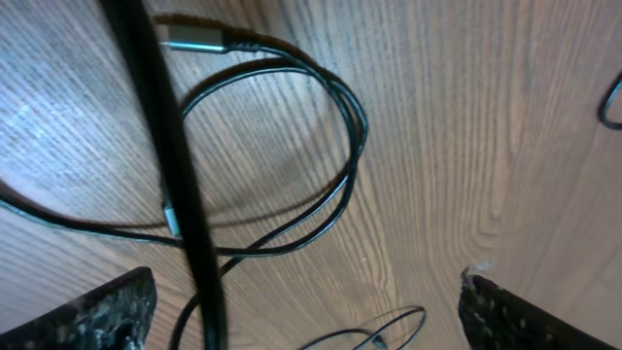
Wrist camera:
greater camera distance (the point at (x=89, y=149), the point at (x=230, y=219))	The point at (x=230, y=219)
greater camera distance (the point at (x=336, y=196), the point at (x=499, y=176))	The point at (x=499, y=176)
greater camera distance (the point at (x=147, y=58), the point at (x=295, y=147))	The point at (x=295, y=147)
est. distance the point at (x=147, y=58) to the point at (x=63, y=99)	4.0 cm
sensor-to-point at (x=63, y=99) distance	13.4 cm
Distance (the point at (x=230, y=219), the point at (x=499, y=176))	23.0 cm
